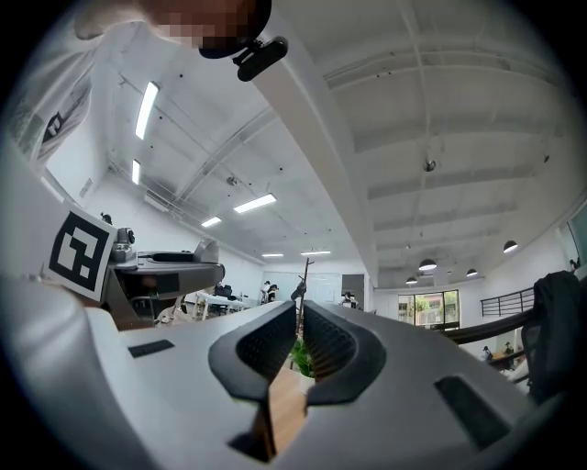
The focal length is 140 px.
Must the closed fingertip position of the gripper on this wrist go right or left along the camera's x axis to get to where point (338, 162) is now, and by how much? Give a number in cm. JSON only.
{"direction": "right", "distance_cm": 36.6}

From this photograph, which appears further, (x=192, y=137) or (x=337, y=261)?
(x=337, y=261)

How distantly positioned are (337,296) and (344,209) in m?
4.802

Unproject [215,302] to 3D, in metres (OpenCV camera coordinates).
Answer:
(-2.159, 1.826, 3.225)

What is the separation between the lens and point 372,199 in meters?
3.294

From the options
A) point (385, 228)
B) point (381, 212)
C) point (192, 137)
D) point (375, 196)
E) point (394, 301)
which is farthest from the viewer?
point (394, 301)

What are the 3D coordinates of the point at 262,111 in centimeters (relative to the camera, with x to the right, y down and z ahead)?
(-50.7, -185.9, 166.8)

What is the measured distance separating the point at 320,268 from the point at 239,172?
4963 millimetres

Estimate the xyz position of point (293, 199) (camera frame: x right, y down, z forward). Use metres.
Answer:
(-0.067, -0.991, 3.872)

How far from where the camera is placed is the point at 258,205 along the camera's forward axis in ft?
9.386

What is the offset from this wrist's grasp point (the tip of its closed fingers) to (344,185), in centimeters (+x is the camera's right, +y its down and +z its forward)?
(47.9, -53.2, 118.1)

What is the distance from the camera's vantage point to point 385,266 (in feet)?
21.721

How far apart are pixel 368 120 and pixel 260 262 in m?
7.289

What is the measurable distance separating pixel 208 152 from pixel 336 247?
578.5 cm

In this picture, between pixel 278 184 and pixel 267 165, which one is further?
pixel 278 184

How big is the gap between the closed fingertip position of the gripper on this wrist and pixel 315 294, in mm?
6174

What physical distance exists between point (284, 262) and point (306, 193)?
168.59 inches

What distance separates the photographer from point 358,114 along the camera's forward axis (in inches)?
65.59

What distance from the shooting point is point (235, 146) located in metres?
2.312

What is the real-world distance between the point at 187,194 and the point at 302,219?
406.5 cm

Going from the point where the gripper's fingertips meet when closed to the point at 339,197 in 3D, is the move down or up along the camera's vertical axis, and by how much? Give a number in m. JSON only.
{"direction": "up", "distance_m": 0.438}

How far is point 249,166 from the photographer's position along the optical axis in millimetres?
2990

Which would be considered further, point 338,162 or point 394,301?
point 394,301

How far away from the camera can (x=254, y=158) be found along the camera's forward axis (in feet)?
9.041

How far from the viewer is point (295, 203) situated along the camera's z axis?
4.012m

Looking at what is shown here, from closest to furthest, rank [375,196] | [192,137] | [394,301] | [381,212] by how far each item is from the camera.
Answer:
[192,137] → [375,196] → [381,212] → [394,301]

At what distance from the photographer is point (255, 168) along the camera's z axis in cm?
303.3
